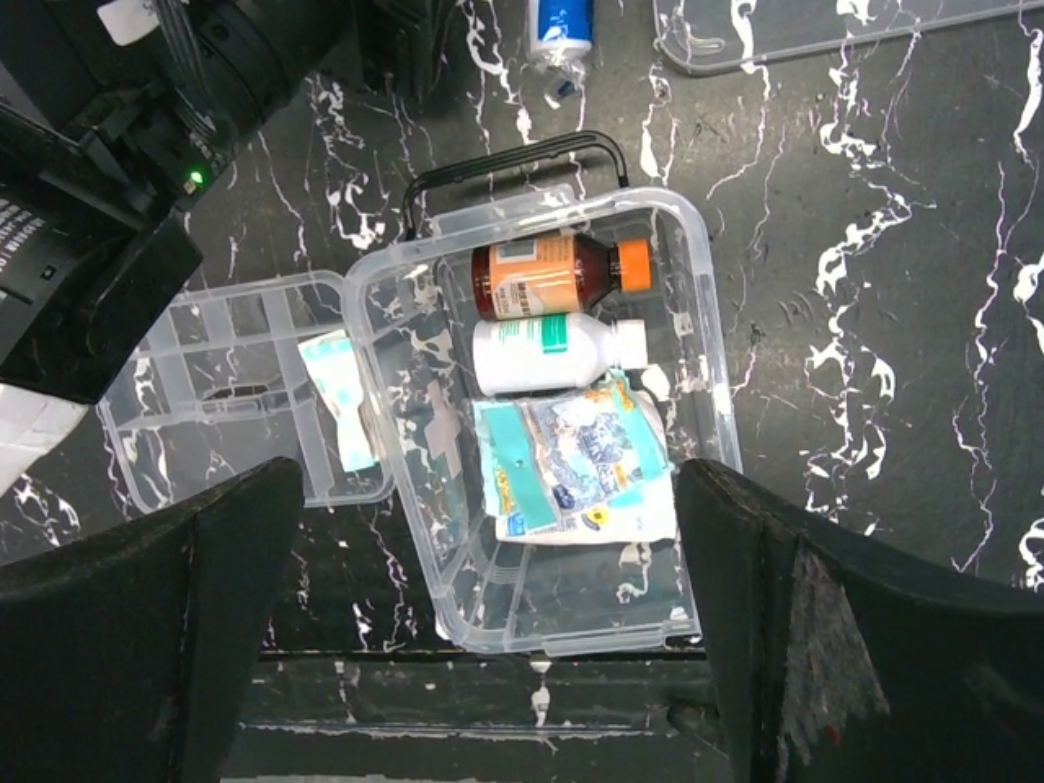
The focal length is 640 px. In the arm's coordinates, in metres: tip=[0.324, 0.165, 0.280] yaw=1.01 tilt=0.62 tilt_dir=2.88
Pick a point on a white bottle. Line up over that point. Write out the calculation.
White bottle: at (545, 351)
Where the gripper would land: (580, 315)
Error right in the image ~ -0.018 m
Error up in the image ~ -0.020 m
Image right, in the arm's axes = (cos(yaw), sin(yaw)) = (cos(1.01), sin(1.01)) = (0.532, 0.847)
Image up, in the arm's axes = (-sin(yaw), cos(yaw)) = (-0.847, 0.532)
Move = error right * image right + error up * image up = -0.018 * (0.532, 0.847) + (-0.020) * (-0.847, 0.532) = (0.007, -0.026) m
Goal = tip + move = (0.324, 0.165) + (0.007, -0.026) = (0.331, 0.139) m
Length of the move = sqrt(0.007**2 + (-0.026)**2) = 0.027 m
Already lined up (within 0.02 m)? 0.027 >= 0.02, so no
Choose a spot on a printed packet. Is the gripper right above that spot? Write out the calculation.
Printed packet: at (575, 473)
Where the gripper would land: (580, 315)
Error right in the image ~ 0.002 m
Error up in the image ~ -0.088 m
Image right, in the arm's axes = (cos(yaw), sin(yaw)) = (cos(1.01), sin(1.01)) = (0.532, 0.847)
Image up, in the arm's axes = (-sin(yaw), cos(yaw)) = (-0.847, 0.532)
Move = error right * image right + error up * image up = 0.002 * (0.532, 0.847) + (-0.088) * (-0.847, 0.532) = (0.076, -0.045) m
Goal = tip + move = (0.324, 0.165) + (0.076, -0.045) = (0.400, 0.120) m
Length of the move = sqrt(0.076**2 + (-0.045)**2) = 0.088 m
Lined up (within 0.02 m)? 0.088 >= 0.02, so no
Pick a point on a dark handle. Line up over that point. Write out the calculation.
Dark handle: at (514, 160)
Where the gripper would land: (580, 315)
Error right in the image ~ -0.045 m
Error up in the image ~ 0.086 m
Image right, in the arm's axes = (cos(yaw), sin(yaw)) = (cos(1.01), sin(1.01)) = (0.532, 0.847)
Image up, in the arm's axes = (-sin(yaw), cos(yaw)) = (-0.847, 0.532)
Move = error right * image right + error up * image up = -0.045 * (0.532, 0.847) + 0.086 * (-0.847, 0.532) = (-0.097, 0.008) m
Goal = tip + move = (0.324, 0.165) + (-0.097, 0.008) = (0.227, 0.173) m
Length of the move = sqrt((-0.097)**2 + 0.008**2) = 0.097 m
Already lined up (within 0.02 m)? 0.097 >= 0.02, so no
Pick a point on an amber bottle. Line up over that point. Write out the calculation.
Amber bottle: at (545, 273)
Where the gripper would land: (580, 315)
Error right in the image ~ -0.019 m
Error up in the image ~ 0.025 m
Image right, in the arm's axes = (cos(yaw), sin(yaw)) = (cos(1.01), sin(1.01)) = (0.532, 0.847)
Image up, in the arm's axes = (-sin(yaw), cos(yaw)) = (-0.847, 0.532)
Move = error right * image right + error up * image up = -0.019 * (0.532, 0.847) + 0.025 * (-0.847, 0.532) = (-0.031, -0.003) m
Goal = tip + move = (0.324, 0.165) + (-0.031, -0.003) = (0.293, 0.162) m
Length of the move = sqrt((-0.031)**2 + (-0.003)**2) = 0.031 m
Already lined up (within 0.02 m)? 0.031 >= 0.02, so no
